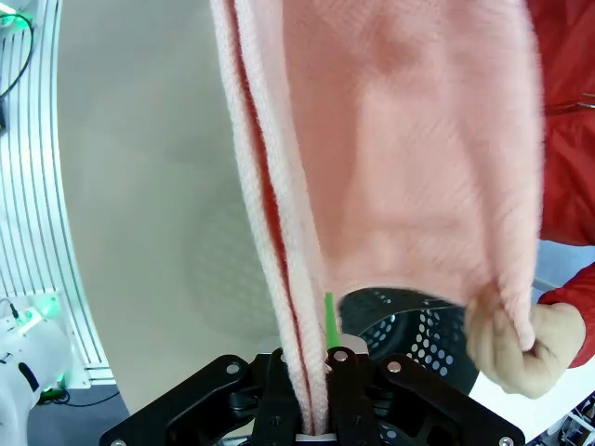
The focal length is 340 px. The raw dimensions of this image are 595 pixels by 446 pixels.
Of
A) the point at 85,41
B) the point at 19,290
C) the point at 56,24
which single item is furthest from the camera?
the point at 19,290

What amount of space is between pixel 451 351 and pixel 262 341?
309 millimetres

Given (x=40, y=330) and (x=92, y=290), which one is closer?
(x=92, y=290)

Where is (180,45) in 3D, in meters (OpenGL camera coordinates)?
(-0.179, 0.280, -0.434)

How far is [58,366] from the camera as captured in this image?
53.4 centimetres

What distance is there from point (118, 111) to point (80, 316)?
444 millimetres

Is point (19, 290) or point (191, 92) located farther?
point (19, 290)

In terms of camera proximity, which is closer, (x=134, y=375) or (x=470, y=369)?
(x=470, y=369)

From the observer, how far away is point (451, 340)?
1.548ft

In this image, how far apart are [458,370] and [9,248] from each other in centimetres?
90.3

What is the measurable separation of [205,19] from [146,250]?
1.214ft

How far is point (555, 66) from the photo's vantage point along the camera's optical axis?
0.864 ft

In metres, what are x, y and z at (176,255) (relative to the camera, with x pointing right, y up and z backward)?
(-0.186, -0.038, -0.486)

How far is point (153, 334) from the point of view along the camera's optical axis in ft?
1.633

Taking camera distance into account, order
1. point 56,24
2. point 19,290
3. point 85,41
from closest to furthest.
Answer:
point 85,41 < point 56,24 < point 19,290

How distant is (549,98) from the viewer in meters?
0.288

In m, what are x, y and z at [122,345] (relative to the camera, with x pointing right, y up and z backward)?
(-0.297, -0.195, -0.489)

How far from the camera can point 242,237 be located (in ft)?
1.649

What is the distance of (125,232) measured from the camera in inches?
18.27

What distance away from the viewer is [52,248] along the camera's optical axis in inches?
22.13

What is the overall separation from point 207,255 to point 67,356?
0.444 meters

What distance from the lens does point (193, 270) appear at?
496mm
